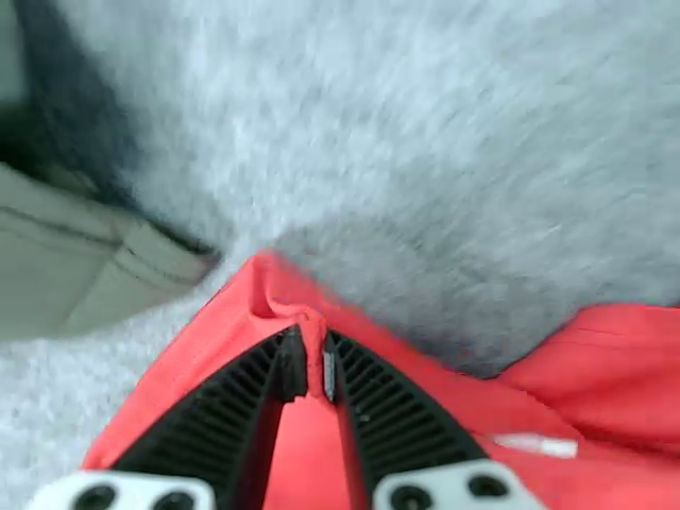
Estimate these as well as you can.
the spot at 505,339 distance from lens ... 0.19 m
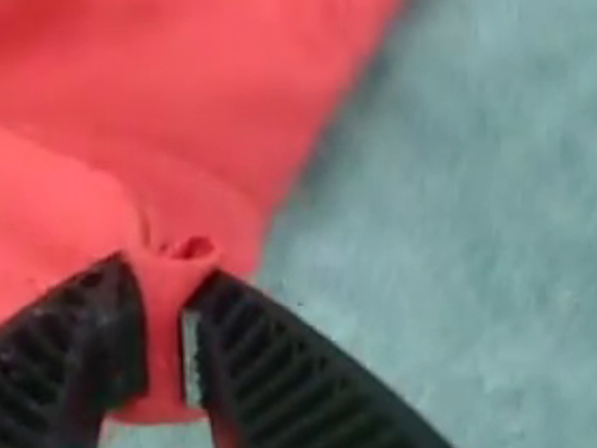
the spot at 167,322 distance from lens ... 0.13 m
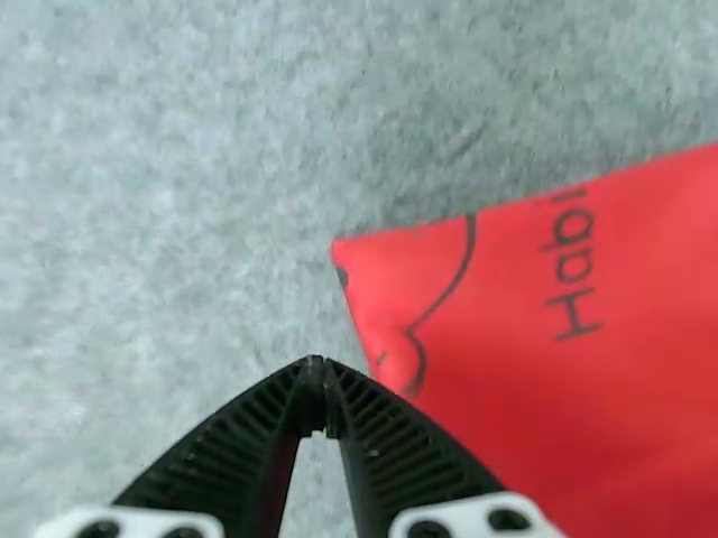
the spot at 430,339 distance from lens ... 0.17 m
